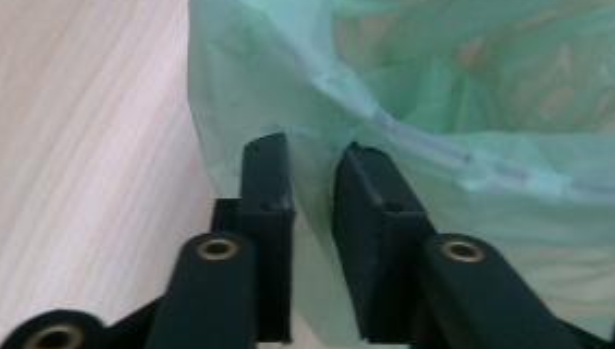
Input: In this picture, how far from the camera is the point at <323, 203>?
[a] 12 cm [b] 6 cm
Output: a
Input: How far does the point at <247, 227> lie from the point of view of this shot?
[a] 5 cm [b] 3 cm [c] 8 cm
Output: c
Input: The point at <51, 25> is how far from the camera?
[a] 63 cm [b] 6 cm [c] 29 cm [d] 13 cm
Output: c
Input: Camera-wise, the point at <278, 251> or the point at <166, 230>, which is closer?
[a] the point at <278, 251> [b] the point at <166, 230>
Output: a
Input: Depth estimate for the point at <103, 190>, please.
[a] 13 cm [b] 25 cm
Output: b
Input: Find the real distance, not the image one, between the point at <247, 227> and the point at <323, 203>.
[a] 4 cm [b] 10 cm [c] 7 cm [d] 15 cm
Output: a
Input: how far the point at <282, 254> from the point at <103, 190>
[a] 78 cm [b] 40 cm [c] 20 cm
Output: c
